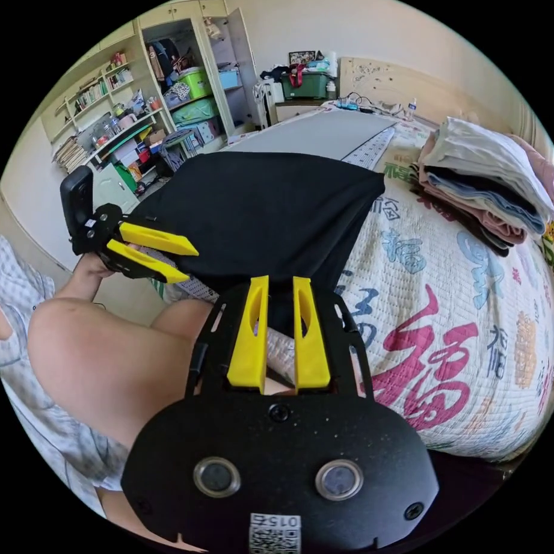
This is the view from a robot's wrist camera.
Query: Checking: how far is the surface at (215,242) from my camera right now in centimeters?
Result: The surface at (215,242) sits about 28.1cm away.
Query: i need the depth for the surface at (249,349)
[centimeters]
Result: Estimated at 7.0cm.
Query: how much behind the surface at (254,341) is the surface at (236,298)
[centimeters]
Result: 2.4cm.
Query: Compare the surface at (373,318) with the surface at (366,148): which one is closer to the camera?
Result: Should be the surface at (373,318).
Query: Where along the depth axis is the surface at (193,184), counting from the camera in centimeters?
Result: Depth: 39.9cm.
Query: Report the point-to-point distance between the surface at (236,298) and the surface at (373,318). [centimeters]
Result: That's roughly 19.2cm.
